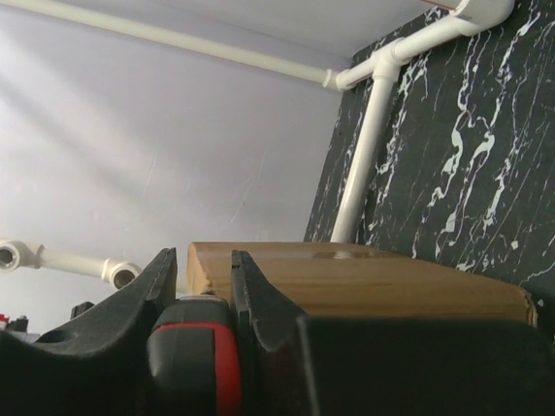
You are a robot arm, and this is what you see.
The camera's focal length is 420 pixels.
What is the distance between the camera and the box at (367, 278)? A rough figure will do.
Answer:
~30 cm
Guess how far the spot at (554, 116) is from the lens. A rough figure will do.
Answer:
~33 cm
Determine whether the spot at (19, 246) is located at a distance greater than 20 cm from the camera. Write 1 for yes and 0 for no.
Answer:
1
